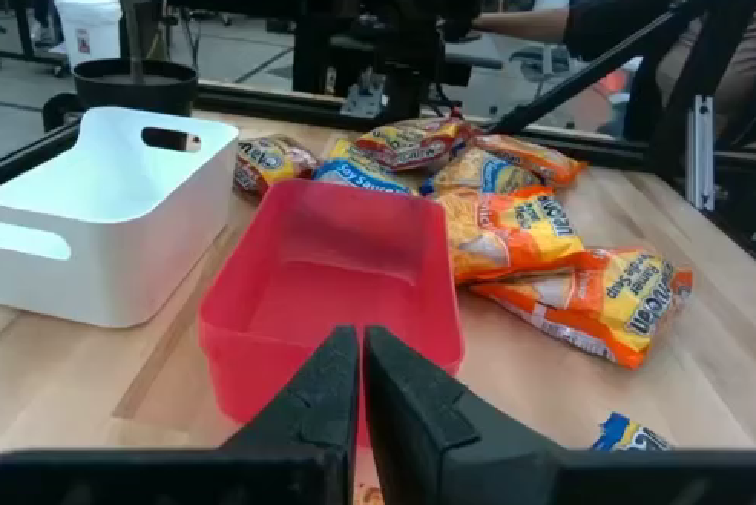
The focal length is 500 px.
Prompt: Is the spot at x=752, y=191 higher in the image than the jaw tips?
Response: yes

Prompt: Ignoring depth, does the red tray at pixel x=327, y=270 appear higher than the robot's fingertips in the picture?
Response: yes

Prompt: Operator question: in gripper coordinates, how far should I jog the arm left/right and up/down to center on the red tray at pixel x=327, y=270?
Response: 0.002 meters left; 0.086 meters down

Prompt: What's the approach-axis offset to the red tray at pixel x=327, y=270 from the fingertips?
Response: 0.268 meters

